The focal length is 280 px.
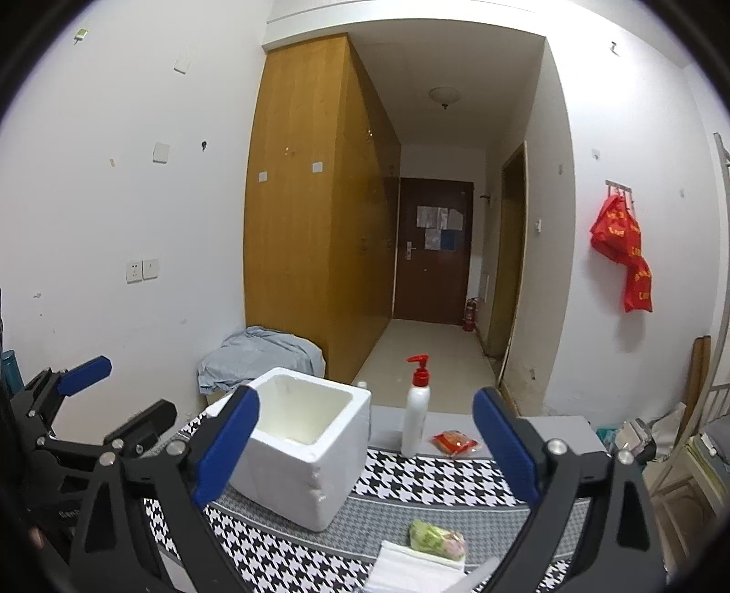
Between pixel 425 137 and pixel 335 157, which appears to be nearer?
pixel 335 157

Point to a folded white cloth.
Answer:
(410, 566)

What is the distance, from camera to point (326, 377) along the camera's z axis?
66.24 inches

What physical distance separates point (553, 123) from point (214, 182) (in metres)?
1.994

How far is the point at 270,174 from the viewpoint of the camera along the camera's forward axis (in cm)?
146.6

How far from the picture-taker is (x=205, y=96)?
966mm

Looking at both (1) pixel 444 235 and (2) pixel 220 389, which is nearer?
(2) pixel 220 389

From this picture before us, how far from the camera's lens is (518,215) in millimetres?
2366

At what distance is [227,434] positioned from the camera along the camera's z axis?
0.263ft

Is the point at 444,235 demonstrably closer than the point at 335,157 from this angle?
No

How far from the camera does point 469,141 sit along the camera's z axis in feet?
9.896

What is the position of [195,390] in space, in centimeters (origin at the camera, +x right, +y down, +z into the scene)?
(-93.4, 44.0, 128.8)

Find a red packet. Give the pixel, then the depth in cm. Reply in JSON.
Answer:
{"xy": [453, 442], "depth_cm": 47.9}

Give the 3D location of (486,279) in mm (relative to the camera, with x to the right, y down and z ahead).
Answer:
(1483, -377, 3194)

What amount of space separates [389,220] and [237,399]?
328.5 cm

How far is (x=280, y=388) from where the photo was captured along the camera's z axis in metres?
0.452

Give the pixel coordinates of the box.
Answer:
(300, 442)

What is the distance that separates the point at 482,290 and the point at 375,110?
2.526 m

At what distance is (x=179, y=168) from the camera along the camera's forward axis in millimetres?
991

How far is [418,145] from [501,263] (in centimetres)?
220.2
